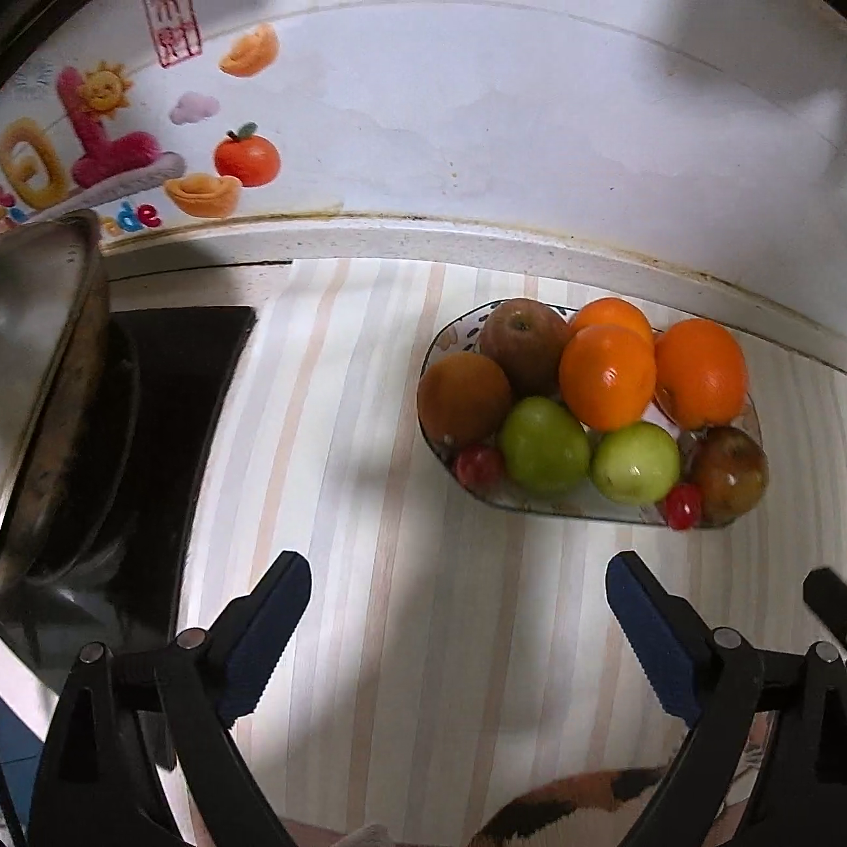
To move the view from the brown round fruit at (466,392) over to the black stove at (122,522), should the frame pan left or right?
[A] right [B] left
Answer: [B] left
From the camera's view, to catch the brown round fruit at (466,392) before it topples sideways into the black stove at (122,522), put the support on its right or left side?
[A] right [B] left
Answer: [B] left
